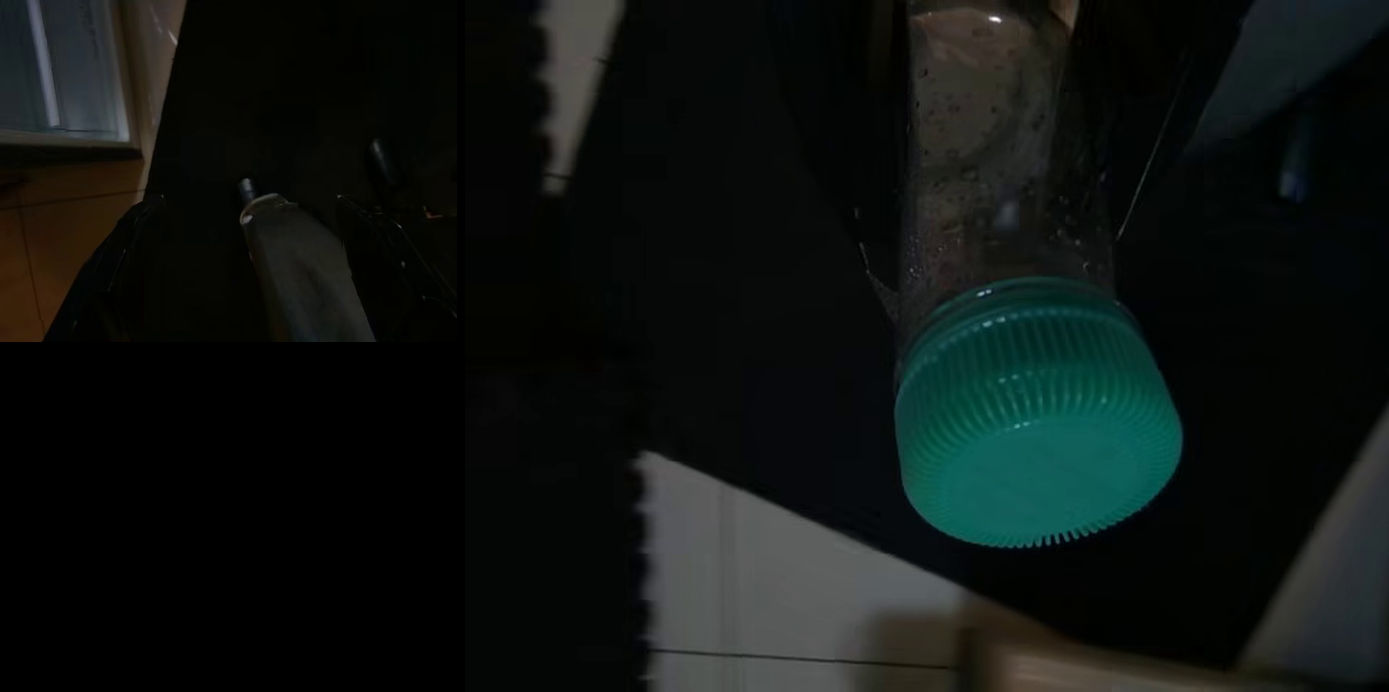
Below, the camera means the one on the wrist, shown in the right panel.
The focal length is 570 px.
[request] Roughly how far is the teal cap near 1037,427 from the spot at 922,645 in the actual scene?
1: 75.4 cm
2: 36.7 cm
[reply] 1
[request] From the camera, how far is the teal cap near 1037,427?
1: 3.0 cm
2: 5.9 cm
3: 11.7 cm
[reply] 2
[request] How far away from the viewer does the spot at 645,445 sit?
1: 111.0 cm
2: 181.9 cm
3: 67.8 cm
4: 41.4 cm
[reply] 3
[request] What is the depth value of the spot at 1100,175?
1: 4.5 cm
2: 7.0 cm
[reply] 2
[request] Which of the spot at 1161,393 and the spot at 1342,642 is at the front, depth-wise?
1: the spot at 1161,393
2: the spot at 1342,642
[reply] 1
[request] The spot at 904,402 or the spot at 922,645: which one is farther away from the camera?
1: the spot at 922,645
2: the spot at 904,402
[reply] 1
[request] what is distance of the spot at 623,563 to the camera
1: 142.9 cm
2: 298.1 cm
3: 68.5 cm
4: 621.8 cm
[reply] 3
